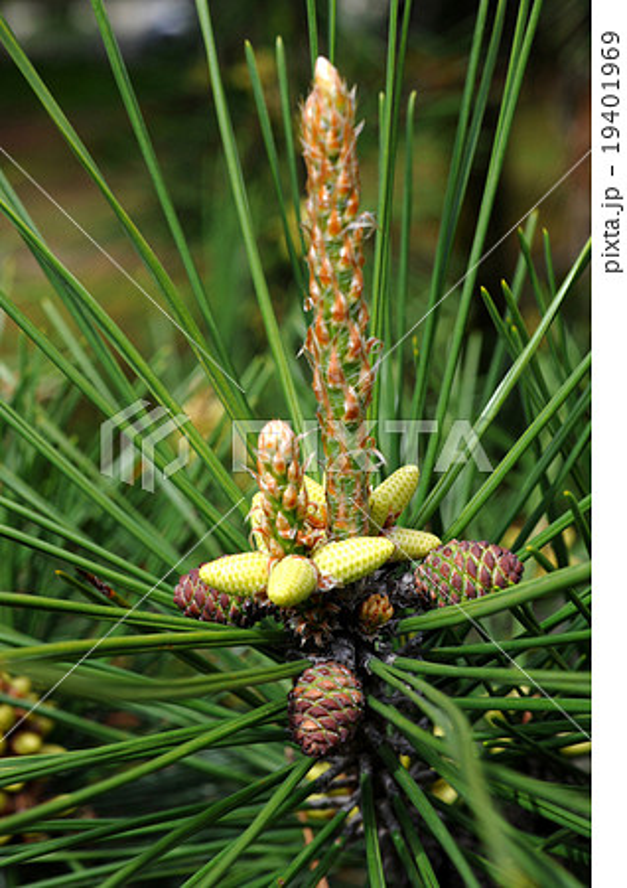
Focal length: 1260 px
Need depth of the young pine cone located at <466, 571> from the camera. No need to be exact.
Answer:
Somewhere near 25 cm.
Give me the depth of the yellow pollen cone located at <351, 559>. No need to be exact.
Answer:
It's roughly 24 cm from the lens.
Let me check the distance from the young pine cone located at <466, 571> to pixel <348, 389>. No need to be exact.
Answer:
My estimate is 5 cm.
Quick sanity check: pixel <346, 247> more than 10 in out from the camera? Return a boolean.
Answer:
false
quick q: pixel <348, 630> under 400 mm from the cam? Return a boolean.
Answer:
true
